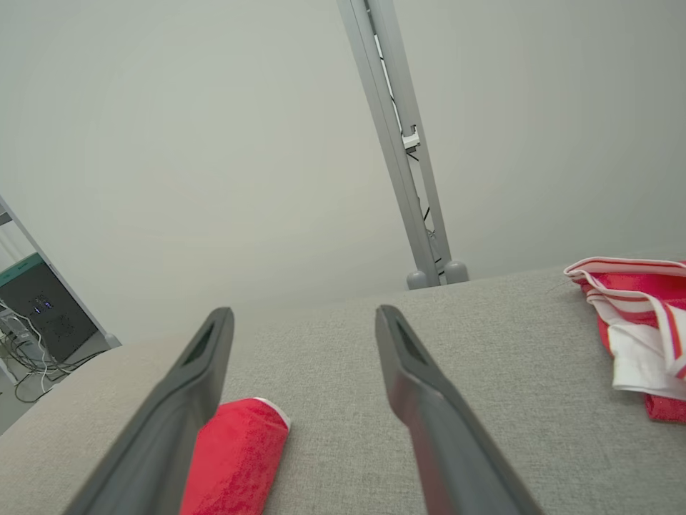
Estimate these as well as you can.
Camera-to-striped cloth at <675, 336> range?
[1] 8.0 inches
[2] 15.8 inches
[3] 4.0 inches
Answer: [1] 8.0 inches
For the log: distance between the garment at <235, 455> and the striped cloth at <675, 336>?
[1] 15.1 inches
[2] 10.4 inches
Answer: [2] 10.4 inches
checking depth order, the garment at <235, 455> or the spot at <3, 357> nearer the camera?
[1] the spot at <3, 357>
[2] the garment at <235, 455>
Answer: [2] the garment at <235, 455>
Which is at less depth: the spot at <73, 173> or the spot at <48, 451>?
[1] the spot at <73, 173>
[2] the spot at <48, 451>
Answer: [2] the spot at <48, 451>
